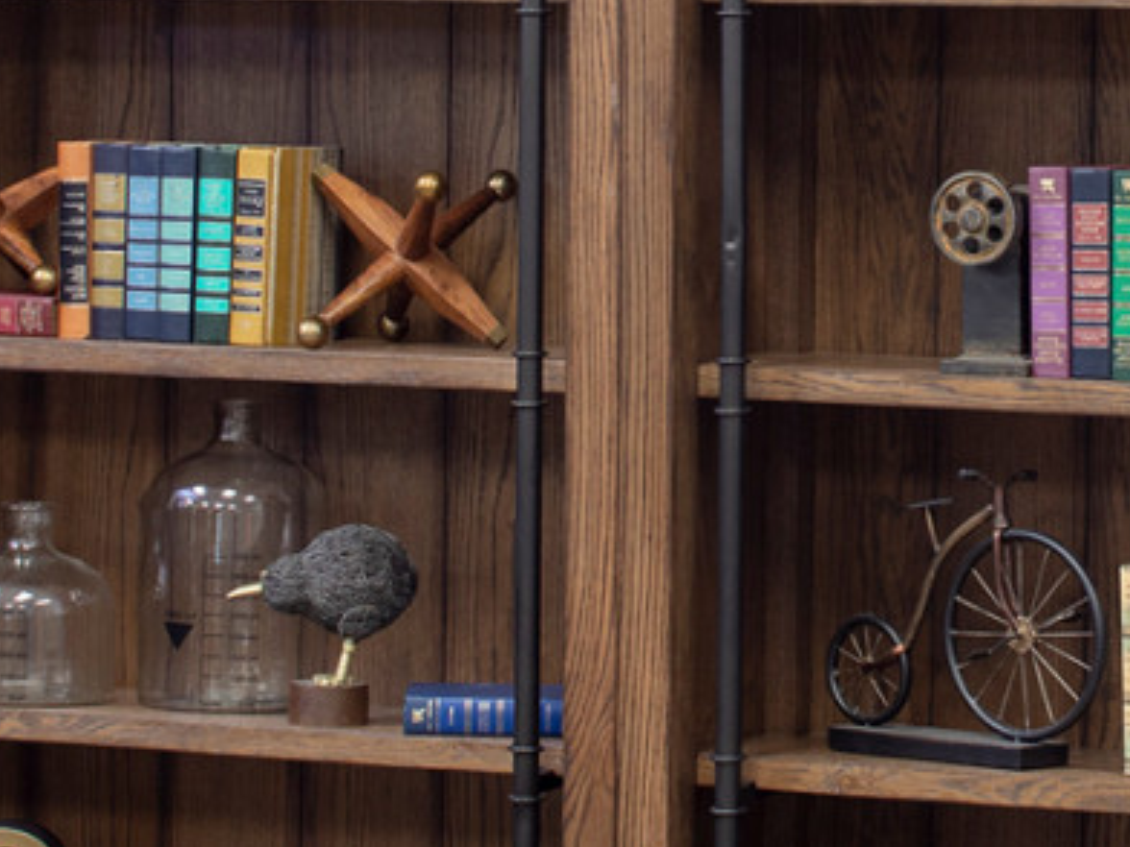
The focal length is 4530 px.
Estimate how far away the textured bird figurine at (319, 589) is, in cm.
517.6
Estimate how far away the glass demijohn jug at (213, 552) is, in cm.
533.2
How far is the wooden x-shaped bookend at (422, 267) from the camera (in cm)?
519.1
